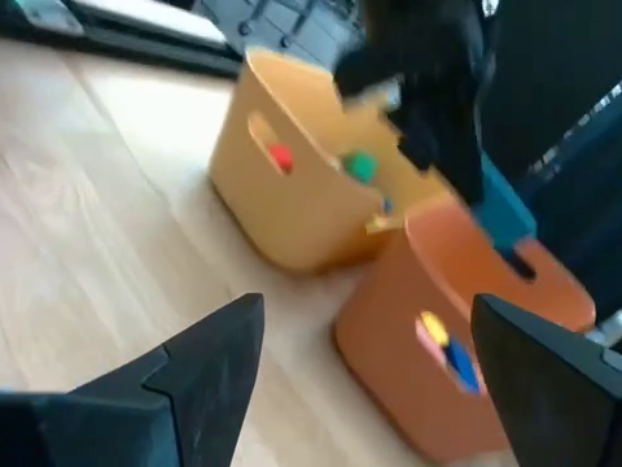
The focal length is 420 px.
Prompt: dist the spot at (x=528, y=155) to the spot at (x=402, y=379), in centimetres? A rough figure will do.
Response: About 115 cm

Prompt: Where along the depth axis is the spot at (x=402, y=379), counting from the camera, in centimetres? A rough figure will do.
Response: About 30 cm

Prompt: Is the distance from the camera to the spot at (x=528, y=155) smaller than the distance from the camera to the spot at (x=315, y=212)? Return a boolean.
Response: False

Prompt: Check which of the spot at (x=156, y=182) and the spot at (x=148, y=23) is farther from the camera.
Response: The spot at (x=148, y=23)

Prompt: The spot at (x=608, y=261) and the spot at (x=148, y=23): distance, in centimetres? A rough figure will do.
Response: About 139 cm

